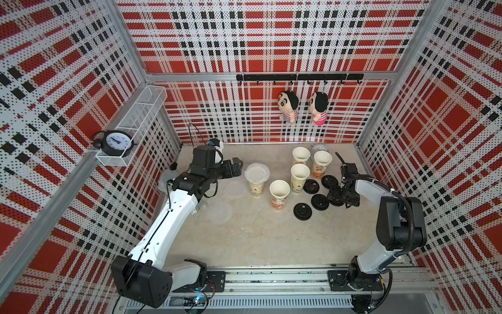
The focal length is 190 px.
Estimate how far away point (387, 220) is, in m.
0.486
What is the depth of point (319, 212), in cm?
94.5
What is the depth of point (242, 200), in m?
0.989
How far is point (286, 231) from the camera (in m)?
0.879
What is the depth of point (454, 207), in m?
0.668
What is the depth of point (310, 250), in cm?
84.1
